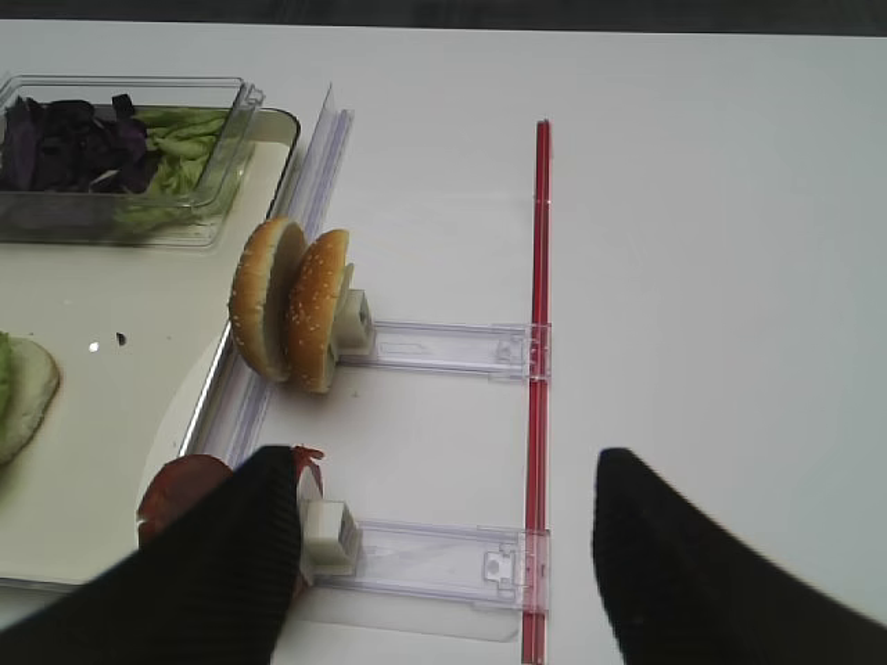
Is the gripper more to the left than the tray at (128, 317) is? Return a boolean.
false
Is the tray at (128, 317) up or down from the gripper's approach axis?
down
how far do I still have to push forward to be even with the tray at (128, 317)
30.8 cm
